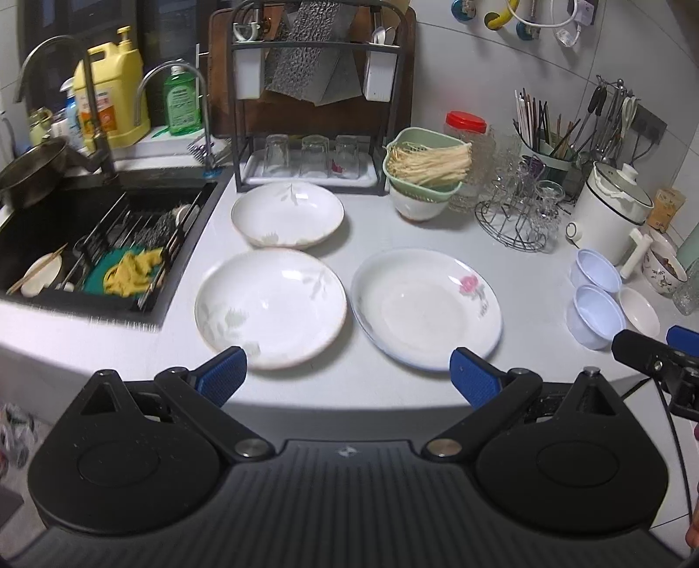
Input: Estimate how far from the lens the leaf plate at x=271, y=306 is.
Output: The leaf plate at x=271, y=306 appears at a camera distance of 41.9cm.
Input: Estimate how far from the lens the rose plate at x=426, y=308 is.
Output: The rose plate at x=426, y=308 appears at a camera distance of 43.6cm.
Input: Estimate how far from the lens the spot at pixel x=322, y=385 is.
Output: The spot at pixel x=322, y=385 appears at a camera distance of 34.9cm.
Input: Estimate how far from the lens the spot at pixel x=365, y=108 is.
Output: The spot at pixel x=365, y=108 appears at a camera distance of 58.8cm.
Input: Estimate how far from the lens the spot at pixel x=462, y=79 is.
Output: The spot at pixel x=462, y=79 appears at a camera distance of 60.8cm.
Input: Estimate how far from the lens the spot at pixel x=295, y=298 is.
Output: The spot at pixel x=295, y=298 appears at a camera distance of 43.3cm.
